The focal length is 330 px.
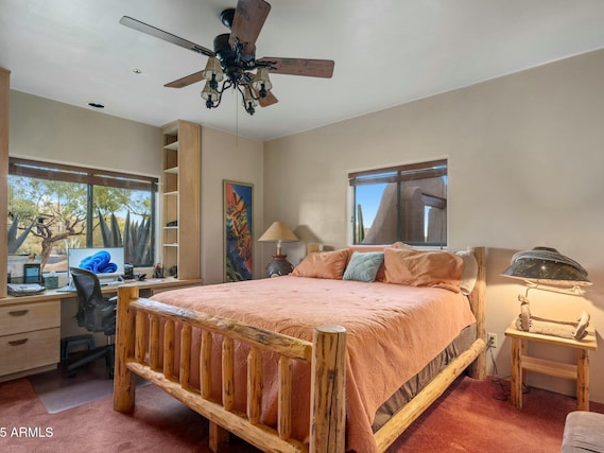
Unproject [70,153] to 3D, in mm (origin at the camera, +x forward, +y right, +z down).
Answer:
(3467, -2354, -746)

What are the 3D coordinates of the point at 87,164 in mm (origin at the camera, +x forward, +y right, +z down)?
(3580, -2257, -649)

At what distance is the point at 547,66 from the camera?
2476mm

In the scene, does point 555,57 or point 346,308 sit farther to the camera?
point 555,57

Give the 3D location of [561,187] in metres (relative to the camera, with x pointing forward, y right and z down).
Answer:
(2.39, 1.95, -0.29)

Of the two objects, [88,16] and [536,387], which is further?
[536,387]

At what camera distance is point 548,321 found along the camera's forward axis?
2.38m

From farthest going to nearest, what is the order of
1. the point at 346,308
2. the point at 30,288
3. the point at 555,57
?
the point at 30,288
the point at 555,57
the point at 346,308

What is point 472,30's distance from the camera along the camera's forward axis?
209 centimetres

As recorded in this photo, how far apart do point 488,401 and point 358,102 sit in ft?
9.25

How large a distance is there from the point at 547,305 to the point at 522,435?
3.32 ft

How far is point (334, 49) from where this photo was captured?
7.73 ft

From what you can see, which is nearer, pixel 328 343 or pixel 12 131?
pixel 328 343

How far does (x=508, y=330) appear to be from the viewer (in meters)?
2.24

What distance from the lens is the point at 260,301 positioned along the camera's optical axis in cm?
201

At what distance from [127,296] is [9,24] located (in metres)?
1.88

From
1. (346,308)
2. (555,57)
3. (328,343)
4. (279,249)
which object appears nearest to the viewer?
(328,343)

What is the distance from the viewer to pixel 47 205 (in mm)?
3403

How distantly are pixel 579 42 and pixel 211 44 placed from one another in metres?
2.56

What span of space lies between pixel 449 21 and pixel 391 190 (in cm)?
172

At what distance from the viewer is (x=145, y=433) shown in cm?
198

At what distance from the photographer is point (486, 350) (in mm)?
2700

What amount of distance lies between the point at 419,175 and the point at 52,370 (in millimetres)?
3815
